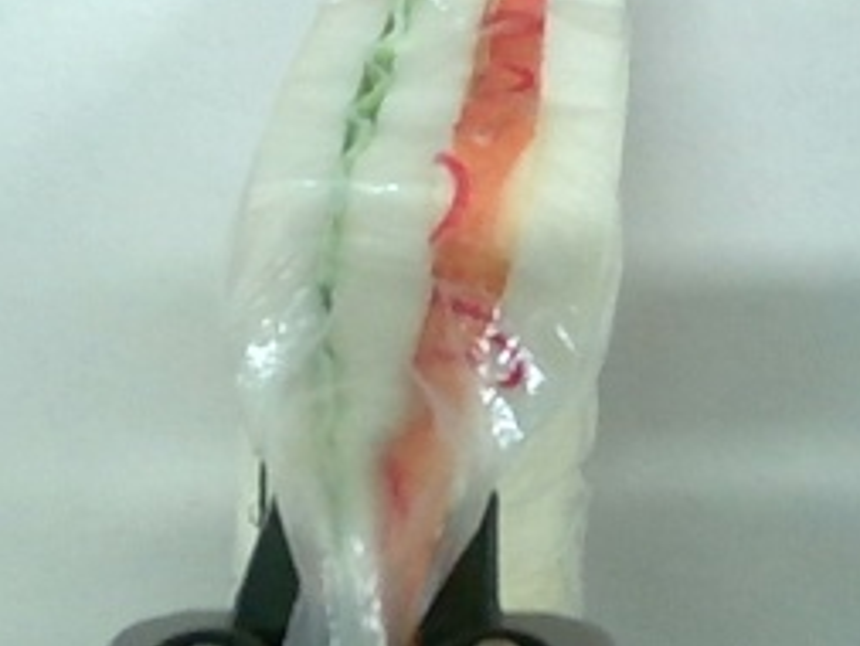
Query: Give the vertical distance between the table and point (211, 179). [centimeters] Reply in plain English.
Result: Relative to the table, the height of point (211, 179) is 0.0 cm.
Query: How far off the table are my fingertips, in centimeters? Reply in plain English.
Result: To bring its tips level with the table, the hand must descend 9.3 cm.
